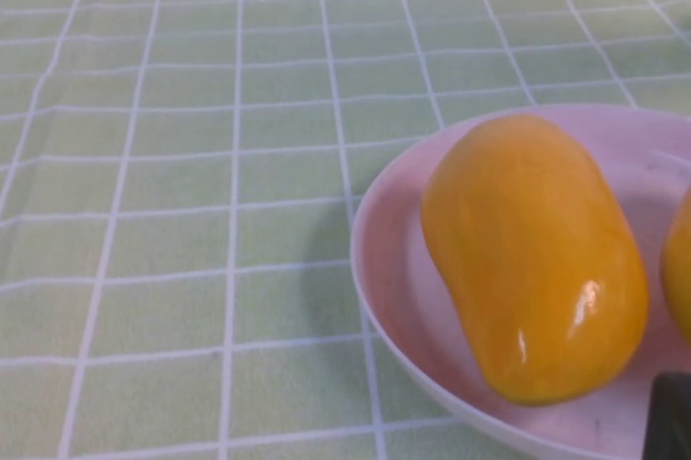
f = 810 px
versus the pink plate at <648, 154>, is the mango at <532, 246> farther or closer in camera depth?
closer

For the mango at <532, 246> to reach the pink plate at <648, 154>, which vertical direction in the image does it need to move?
up

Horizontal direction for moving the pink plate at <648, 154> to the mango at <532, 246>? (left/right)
left

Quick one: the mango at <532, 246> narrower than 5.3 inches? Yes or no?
yes

